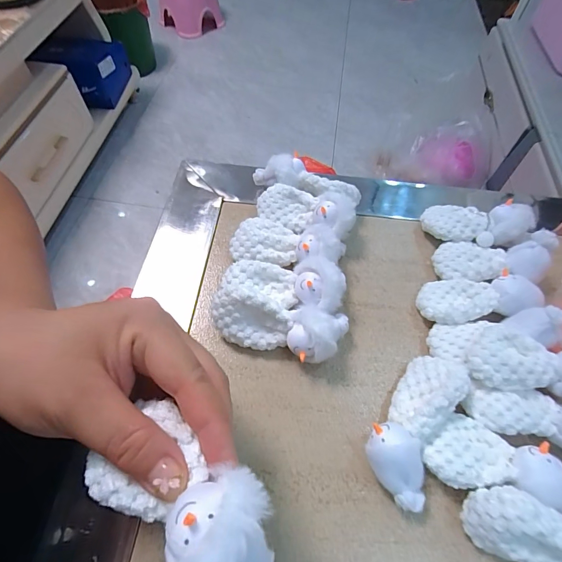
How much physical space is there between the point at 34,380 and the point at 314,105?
1.749 meters

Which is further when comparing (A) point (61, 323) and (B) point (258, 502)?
(A) point (61, 323)

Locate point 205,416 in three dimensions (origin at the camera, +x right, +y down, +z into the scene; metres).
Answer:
(-0.030, 0.055, 0.147)

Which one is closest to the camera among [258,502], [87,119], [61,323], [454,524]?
[258,502]

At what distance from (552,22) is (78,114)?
1.414 metres

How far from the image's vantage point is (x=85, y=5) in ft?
3.896

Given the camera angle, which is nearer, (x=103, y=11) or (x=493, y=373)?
(x=493, y=373)

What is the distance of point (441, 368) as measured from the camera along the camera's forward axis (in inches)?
8.77

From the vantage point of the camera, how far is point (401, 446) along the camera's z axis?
7.74 inches

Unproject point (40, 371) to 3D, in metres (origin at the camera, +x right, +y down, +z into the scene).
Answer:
(-0.095, 0.035, 0.145)

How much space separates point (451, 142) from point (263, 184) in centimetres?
90.6

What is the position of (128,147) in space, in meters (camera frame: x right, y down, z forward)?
(-0.589, -0.523, 1.380)

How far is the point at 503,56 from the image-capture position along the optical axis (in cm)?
112.4

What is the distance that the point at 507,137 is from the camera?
1.090 metres

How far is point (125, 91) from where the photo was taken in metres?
1.342

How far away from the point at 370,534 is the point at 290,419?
75 mm

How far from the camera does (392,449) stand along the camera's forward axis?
19.7 cm

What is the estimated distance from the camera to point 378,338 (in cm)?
25.9

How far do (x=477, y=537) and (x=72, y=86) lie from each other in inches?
53.79

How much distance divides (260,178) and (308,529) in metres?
0.260

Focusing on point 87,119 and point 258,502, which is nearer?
point 258,502

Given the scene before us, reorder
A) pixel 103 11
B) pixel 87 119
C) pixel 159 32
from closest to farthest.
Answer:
pixel 87 119, pixel 103 11, pixel 159 32

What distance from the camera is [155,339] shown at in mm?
155
